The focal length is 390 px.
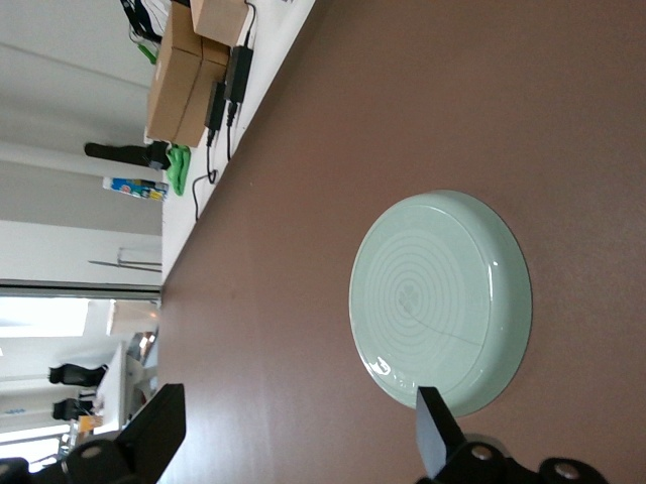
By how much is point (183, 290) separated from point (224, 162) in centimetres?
39.4

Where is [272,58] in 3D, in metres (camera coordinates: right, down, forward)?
(-0.094, -0.327, 0.679)

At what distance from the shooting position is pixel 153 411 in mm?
126

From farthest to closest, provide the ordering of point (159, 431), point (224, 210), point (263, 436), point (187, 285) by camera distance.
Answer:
point (187, 285) → point (224, 210) → point (263, 436) → point (159, 431)

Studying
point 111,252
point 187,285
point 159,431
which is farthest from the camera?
point 111,252

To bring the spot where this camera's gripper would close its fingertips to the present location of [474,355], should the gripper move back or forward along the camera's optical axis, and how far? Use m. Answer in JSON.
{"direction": "forward", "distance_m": 0.097}

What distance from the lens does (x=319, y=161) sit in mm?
496

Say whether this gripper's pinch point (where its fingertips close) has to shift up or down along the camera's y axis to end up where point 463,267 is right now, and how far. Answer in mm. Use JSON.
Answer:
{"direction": "up", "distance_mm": 47}

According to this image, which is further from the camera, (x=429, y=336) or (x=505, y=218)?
(x=429, y=336)

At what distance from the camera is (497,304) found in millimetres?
252

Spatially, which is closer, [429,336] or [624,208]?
[624,208]

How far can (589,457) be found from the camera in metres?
0.21

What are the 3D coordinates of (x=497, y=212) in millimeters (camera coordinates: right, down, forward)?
(123, -25, 280)

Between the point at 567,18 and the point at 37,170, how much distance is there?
290.4 centimetres

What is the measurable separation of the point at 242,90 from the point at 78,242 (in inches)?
86.69

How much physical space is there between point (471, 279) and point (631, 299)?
8.8 centimetres

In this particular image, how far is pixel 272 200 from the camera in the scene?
61.0 centimetres

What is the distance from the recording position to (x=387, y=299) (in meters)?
0.34

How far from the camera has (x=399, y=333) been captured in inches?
12.76

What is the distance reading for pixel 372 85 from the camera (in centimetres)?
41.7

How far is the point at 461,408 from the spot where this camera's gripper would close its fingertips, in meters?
0.17

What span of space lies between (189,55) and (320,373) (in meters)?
0.77

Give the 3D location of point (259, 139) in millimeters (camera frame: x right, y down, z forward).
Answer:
(-115, -185, 676)

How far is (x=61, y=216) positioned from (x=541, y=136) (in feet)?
8.95

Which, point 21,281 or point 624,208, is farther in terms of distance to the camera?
point 21,281

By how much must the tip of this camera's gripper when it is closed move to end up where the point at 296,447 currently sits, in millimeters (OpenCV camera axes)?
(-26, 185, 314)

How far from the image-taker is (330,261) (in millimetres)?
455
